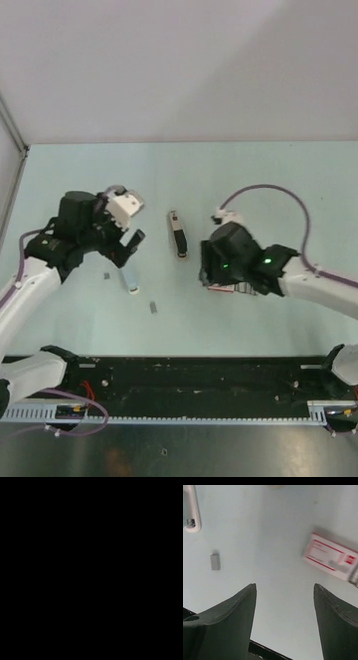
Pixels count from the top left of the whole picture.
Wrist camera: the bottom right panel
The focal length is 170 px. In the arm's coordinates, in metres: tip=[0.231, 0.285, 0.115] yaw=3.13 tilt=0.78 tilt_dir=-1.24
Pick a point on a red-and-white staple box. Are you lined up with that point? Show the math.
Red-and-white staple box: at (331, 555)
Going straight down, the gripper lands at: (306, 570)
Gap right in the image: about 0.034 m
Gap up in the image: about 0.021 m
Image right, in the arm's axes = (cos(yaw), sin(yaw)) = (cos(3.13), sin(3.13)) = (-1.000, 0.012)
Image up, in the arm's axes = (-sin(yaw), cos(yaw)) = (-0.012, -1.000)
Move = gap right * image right + gap up * image up = 0.034 * (-1.000, 0.012) + 0.021 * (-0.012, -1.000) = (-0.034, -0.021) m
Goal = tip + move = (0.231, 0.285) + (-0.034, -0.021) = (0.197, 0.264) m
Distance to move = sqrt((-0.034)^2 + (-0.021)^2) = 0.040 m
Lined up (within 0.02 m)? 0.040 >= 0.02, so no
